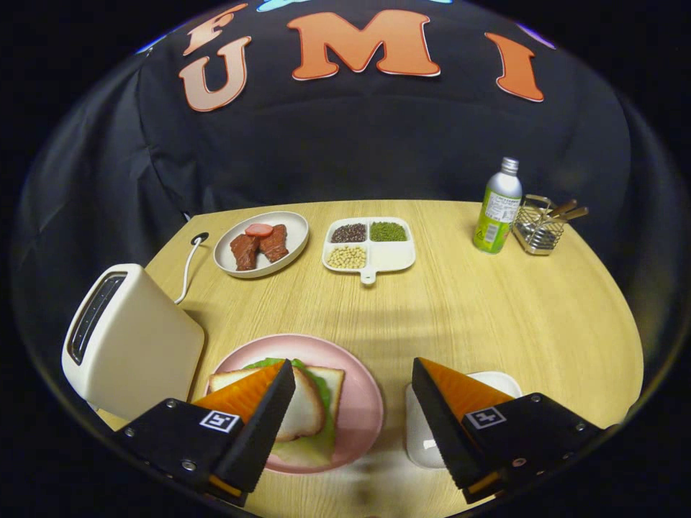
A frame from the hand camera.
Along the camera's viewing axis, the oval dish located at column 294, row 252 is 40 cm out.
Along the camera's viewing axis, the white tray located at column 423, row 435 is 16 cm out.
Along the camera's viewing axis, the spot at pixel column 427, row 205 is 56 cm out.
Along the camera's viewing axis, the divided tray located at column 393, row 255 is 39 cm out.
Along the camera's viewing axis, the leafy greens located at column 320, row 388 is 21 cm out.
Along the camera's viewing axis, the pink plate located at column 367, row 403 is 20 cm out.
